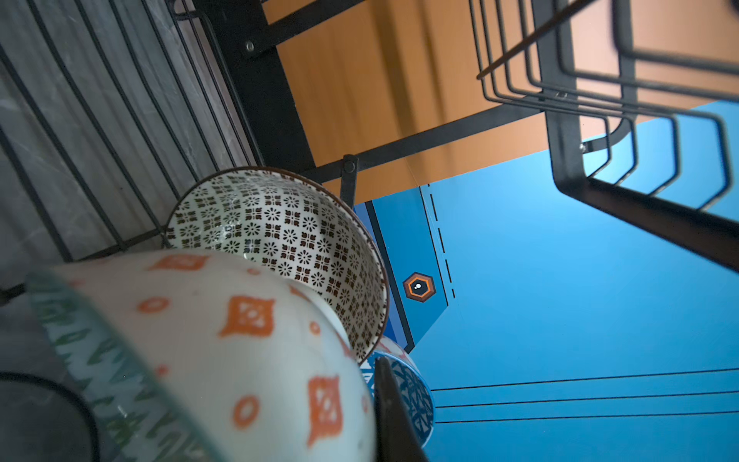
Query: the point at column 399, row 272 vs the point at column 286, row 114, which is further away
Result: the point at column 399, row 272
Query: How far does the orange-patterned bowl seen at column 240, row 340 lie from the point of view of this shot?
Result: 0.051 m
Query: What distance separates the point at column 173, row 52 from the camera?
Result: 0.181 m
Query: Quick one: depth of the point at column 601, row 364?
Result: 0.362 m
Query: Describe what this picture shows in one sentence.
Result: Patterned bowls sit in a dark metal wire dish rack, with bright blue and orange surfaces behind them.
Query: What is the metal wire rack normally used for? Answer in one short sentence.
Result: It is normally used for holding dishes while they drain and dry.
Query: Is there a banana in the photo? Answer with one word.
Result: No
